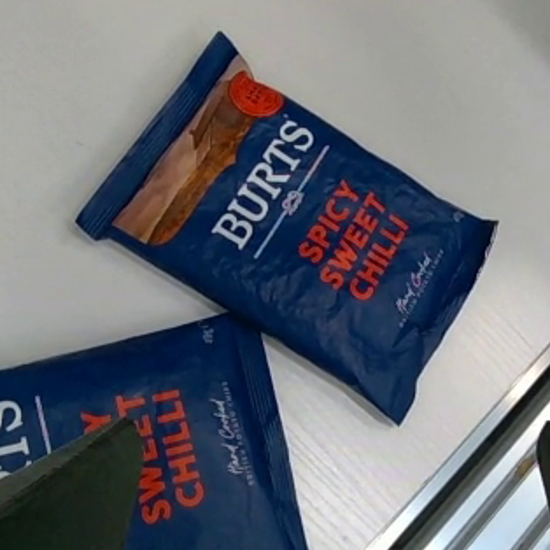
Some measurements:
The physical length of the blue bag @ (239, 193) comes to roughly 19 centimeters.
